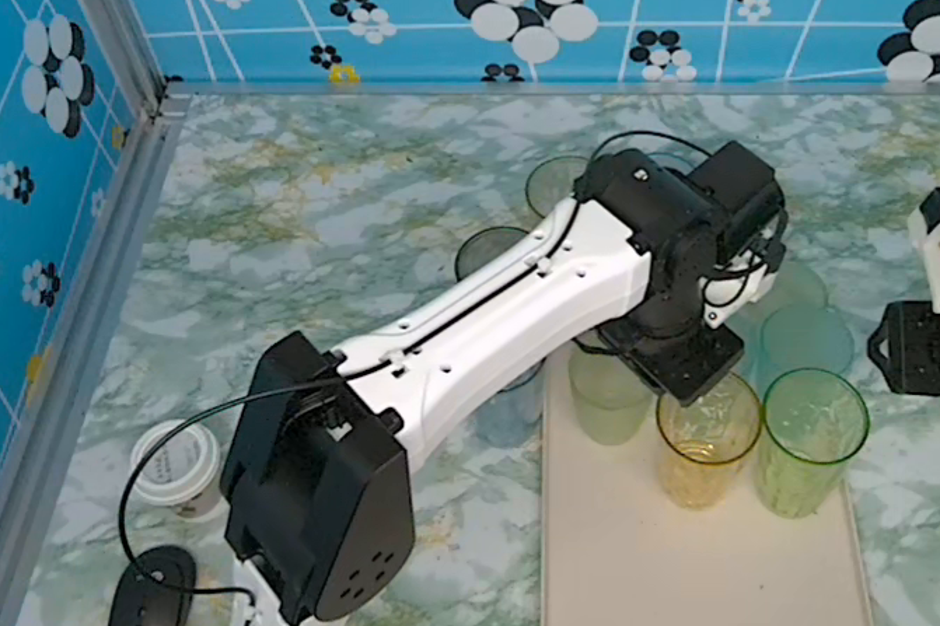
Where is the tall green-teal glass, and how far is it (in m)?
(813, 335), 0.883 m
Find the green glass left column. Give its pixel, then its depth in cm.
(806, 411), 84.5 cm
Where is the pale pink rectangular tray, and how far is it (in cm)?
(659, 600), 84.4 cm
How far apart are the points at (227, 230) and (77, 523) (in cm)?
32.2
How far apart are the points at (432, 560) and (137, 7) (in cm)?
71.6
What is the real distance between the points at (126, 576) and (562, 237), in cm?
54.7
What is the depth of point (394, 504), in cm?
49.9
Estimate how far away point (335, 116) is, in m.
1.212
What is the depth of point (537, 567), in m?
0.862
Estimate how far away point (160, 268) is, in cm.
107.3
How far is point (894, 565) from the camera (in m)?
0.875
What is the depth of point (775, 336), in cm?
88.5
